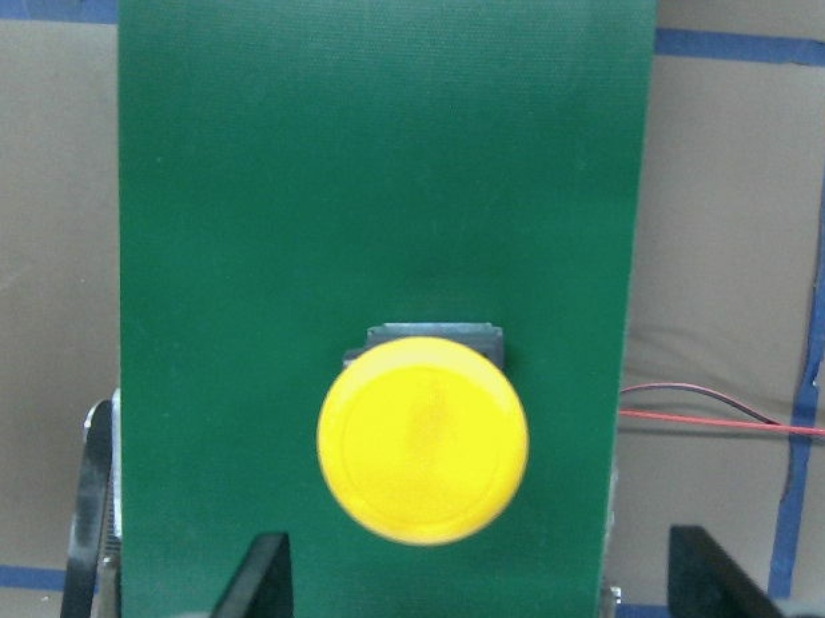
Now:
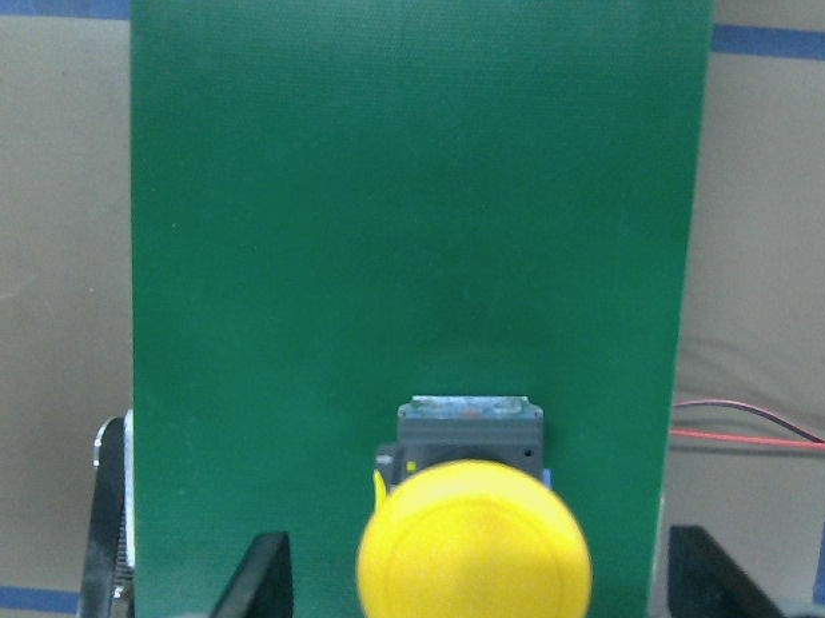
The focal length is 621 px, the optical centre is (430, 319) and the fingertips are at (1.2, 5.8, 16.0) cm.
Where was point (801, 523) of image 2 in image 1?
[758, 502]
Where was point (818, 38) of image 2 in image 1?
[770, 42]
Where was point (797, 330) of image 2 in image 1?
[751, 318]
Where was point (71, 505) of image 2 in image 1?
[61, 487]
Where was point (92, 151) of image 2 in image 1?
[84, 148]
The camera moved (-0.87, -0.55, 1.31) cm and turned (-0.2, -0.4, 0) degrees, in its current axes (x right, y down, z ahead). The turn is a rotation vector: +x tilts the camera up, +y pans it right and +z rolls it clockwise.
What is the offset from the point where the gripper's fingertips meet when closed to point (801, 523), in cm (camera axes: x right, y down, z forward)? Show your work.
Match in image 1: (758, 502)
Lens distortion: small
With the camera's turn undone = (758, 502) rotated by (0.2, 0.4, 0) degrees = (763, 500)
Parallax in x = 763 − 801 = -38 px
Pixels from centre = 763 − 430 = 333 px
Depth = (focal length × move right − pixels from centre × move ahead) / parallax = (621 × (-0.87) − 333 × 1.31) / (-38) = (-540.27 − 436.23) / (-38) = -976.5 / (-38) = 25.7 cm
Right of the camera = (x − centre x) × depth / focal length = (801 − 430) × 25.7 / 621 = 15.4 cm
Down from the camera = (y − centre y) × depth / focal length = (523 − 319) × 25.7 / 621 = 8.4 cm
Offset = (right, down, depth) − fingertips = (15.4, 8.4, 25.7) − (1.2, 5.8, 16.0) = (14.2, 2.6, 9.7) cm
Between the fingers? no
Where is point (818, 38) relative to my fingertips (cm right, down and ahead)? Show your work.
Match in image 1: (770, 42)
Lens distortion: small
With the camera's turn undone = (770, 42) rotated by (0.2, 0.4, 0) degrees = (776, 38)
Parallax in x = 776 − 818 = -42 px
Pixels from centre = 776 − 430 = 346 px
Depth = (focal length × move right − pixels from centre × move ahead) / parallax = (621 × (-0.87) − 346 × 1.31) / (-42) = (-540.27 − 453.26) / (-42) = -993.53 / (-42) = 23.7 cm
Right of the camera ≈ 15.0 cm
Down from the camera ≈ -10.8 cm
Offset = (right, down, depth) − fingertips = (15.0, -10.8, 23.7) − (1.2, 5.8, 16.0) = (13.8, -16.6, 7.7) cm
Between the fingers? no
